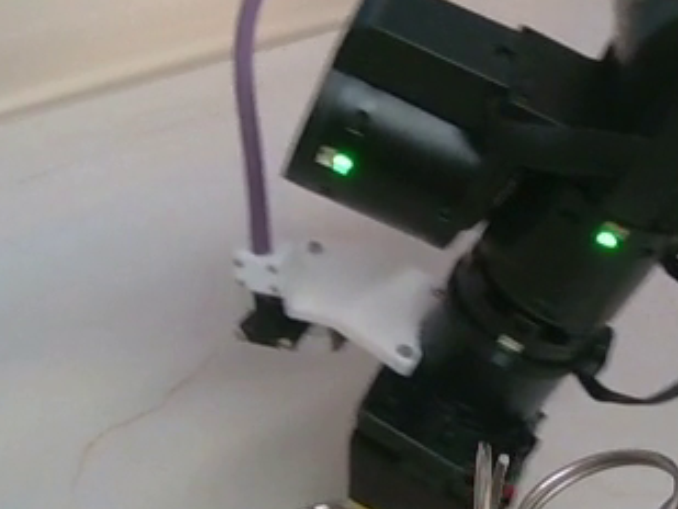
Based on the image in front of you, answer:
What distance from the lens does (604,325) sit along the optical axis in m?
0.280

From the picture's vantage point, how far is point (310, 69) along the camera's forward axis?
711 mm

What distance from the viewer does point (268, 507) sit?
1.328 ft

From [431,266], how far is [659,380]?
15.1cm

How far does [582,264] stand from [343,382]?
0.226 meters

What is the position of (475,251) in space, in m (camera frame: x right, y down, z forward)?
(0.047, -0.001, 0.292)

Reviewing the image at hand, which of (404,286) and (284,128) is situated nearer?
(404,286)

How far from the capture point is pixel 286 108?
664 mm

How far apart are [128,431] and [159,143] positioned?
0.250m

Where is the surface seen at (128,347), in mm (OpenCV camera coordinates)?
(-110, 50, 481)

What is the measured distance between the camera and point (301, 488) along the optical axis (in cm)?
41.3

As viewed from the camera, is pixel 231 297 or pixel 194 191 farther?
pixel 194 191

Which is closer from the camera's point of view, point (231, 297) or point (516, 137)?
point (516, 137)

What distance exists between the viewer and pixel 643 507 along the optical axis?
15.74 inches

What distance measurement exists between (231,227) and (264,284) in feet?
0.749

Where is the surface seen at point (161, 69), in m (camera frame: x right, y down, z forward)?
(-0.143, -0.151, 0.732)

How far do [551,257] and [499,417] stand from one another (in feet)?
0.250

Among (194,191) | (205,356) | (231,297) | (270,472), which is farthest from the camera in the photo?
(194,191)

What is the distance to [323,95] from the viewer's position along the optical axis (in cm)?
25.0

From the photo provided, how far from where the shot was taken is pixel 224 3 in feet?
2.415

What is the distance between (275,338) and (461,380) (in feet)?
0.258

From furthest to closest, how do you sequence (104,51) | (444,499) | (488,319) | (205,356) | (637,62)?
(104,51), (205,356), (444,499), (488,319), (637,62)

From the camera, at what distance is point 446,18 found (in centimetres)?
25.6
